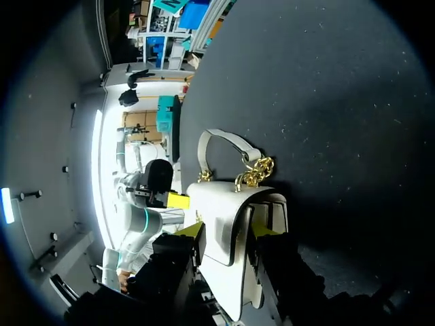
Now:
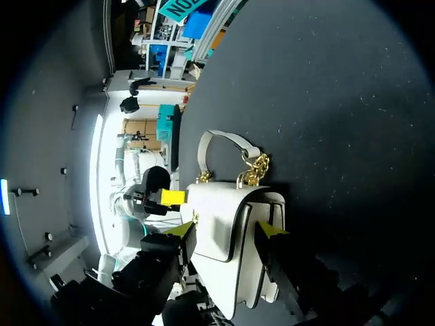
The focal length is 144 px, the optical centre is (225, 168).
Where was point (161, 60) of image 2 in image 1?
[158, 52]
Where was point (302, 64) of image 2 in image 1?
[308, 59]
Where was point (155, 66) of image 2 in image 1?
[153, 57]
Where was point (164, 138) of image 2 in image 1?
[165, 129]
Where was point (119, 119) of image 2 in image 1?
[119, 113]
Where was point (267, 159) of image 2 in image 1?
[270, 160]
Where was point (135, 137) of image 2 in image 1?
[135, 130]
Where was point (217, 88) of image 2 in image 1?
[217, 80]
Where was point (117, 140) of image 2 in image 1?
[117, 135]
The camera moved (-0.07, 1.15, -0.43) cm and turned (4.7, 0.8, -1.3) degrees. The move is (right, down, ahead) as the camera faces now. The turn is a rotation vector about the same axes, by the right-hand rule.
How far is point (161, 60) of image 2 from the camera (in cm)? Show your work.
In image 1: (158, 52)
Lens distortion: too large to triangulate
Estimated depth ≈ 226.3 cm
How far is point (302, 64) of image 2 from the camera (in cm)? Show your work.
In image 1: (308, 59)
Lens distortion: too large to triangulate
Estimated depth ≈ 8.6 cm
